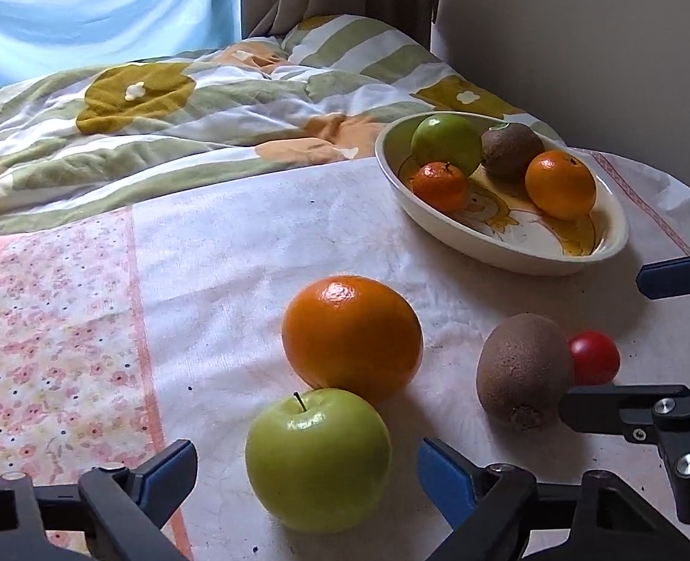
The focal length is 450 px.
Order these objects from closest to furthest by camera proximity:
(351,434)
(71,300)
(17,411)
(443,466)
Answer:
(443,466) → (351,434) → (17,411) → (71,300)

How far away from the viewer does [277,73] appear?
974 mm

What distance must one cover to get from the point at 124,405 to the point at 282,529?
0.323 ft

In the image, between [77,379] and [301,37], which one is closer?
[77,379]

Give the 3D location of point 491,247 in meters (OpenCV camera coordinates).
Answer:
(0.085, -0.021, 0.252)

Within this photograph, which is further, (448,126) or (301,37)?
(301,37)

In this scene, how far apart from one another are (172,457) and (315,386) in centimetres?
7.7

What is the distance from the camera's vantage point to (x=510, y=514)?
7.5 cm

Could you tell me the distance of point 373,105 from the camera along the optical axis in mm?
817

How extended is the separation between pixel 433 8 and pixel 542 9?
1.468 ft

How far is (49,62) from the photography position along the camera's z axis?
3.537 ft

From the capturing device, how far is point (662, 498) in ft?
0.584

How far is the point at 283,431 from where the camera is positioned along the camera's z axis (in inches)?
5.70

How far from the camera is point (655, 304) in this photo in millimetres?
284

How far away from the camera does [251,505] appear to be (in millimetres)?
168

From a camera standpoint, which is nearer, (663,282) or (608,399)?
(608,399)

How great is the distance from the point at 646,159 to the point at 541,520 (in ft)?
3.367

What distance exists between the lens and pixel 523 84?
43.11 inches

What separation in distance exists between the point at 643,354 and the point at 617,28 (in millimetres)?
914

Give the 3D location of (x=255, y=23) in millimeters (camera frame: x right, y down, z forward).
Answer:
(-248, -785, 1185)

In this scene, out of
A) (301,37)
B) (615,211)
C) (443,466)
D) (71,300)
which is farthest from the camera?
(301,37)

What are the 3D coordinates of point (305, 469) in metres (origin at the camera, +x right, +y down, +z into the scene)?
(-0.013, 0.061, 0.138)

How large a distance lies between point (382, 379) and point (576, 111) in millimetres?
1074
